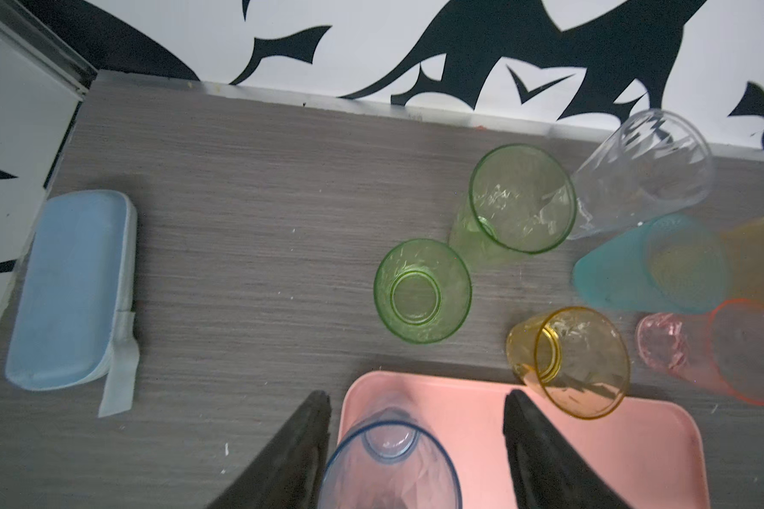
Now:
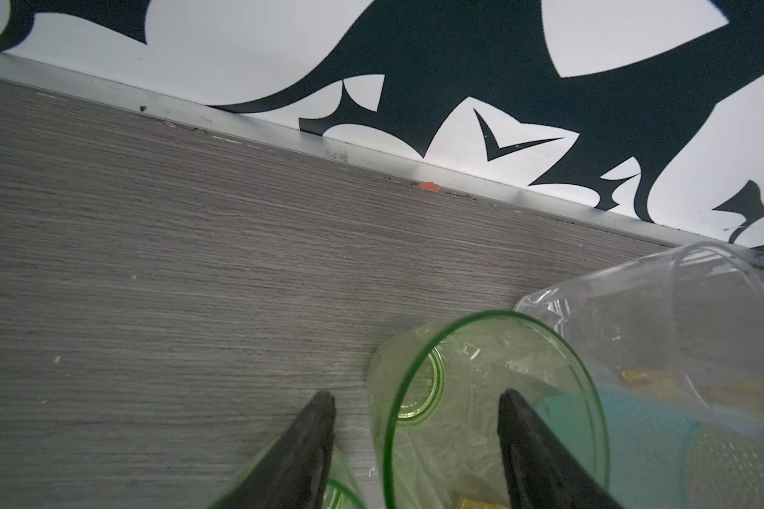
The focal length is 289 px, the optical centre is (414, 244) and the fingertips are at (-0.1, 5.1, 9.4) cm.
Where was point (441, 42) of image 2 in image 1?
[480, 24]
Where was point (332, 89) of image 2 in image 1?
[412, 71]
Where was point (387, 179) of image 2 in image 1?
[450, 127]
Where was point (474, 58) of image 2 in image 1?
[501, 29]
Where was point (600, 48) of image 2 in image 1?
[584, 5]
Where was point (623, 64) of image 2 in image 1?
[604, 13]
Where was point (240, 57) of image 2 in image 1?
[360, 61]
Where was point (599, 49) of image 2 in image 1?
[583, 6]
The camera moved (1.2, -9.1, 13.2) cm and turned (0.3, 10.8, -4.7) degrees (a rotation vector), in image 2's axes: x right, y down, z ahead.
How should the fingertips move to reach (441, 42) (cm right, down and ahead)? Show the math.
Match in image 1: (480, 24)
Lens distortion: small
Corrected for the turn = (480, 24) rotated by (-0.3, -10.8, 4.7) degrees = (441, 37)
Shift in y = 37 - 42 = -5 px, too small to triangulate
Depth by eye ≈ 18.6 cm
Right of the camera ≈ 1.7 cm
Down from the camera ≈ -12.2 cm
From the fingertips = (right, down, depth) - fingertips = (1.7, -12.2, 18.6) - (-0.1, 5.1, 9.4) = (1.8, -17.3, 9.2) cm
Between the fingers? no
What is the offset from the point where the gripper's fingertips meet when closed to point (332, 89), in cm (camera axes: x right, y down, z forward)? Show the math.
Match in image 1: (412, 71)
Lens distortion: small
Corrected for the turn = (412, 71) rotated by (-0.3, -10.8, 4.7) degrees = (371, 69)
Shift in x = 371 - 332 = 39 px
Pixels from centre = 371 - 414 = -43 px
Depth = (focal length * move right - pixels from centre * move ahead) / shift = (289 * 1.2 - (-43) * 13.2) / 39 = (346.8 - (-567.6)) / 39 = 914.4 / 39 = 23.4 cm
Right of the camera ≈ -6.8 cm
Down from the camera ≈ -11.7 cm
From the fingertips = (right, down, depth) - fingertips = (-6.8, -11.7, 23.4) - (-0.1, 5.1, 9.4) = (-6.7, -16.8, 14.0) cm
Between the fingers? no
